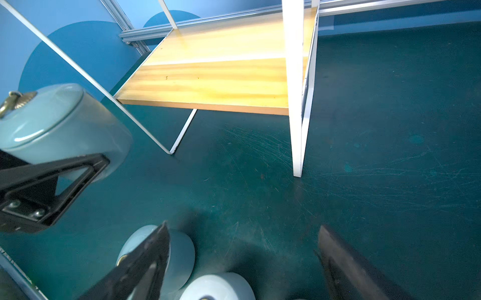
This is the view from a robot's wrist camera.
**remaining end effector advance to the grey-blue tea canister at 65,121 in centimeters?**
8.4 centimetres.

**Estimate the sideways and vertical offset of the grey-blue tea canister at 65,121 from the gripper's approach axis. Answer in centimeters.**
16.4 centimetres to the left; 3.5 centimetres up.

